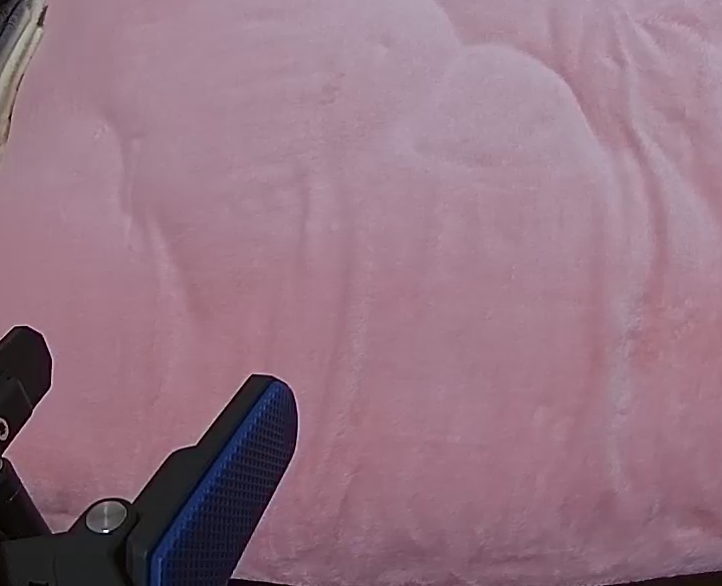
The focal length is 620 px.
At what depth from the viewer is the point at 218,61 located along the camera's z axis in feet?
2.247

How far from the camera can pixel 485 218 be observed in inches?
22.14

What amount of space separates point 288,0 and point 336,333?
41.4 cm

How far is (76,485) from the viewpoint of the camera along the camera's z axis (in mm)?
573

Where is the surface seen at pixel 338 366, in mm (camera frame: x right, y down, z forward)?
(-21, 65, 554)

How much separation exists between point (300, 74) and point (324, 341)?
296 millimetres

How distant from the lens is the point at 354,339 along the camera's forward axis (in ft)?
1.828

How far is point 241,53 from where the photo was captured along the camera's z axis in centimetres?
68.2

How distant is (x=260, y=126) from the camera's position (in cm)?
64.4

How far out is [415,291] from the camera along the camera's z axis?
21.94 inches

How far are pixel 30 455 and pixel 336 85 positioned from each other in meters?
0.526

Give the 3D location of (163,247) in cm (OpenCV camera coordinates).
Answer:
(-20.9, -4.1, 62.6)

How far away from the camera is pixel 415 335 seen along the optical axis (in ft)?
1.797

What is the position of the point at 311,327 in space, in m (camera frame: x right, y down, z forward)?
(-0.046, 0.032, 0.568)

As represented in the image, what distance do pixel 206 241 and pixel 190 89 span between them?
196 mm

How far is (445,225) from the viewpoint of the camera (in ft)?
1.869
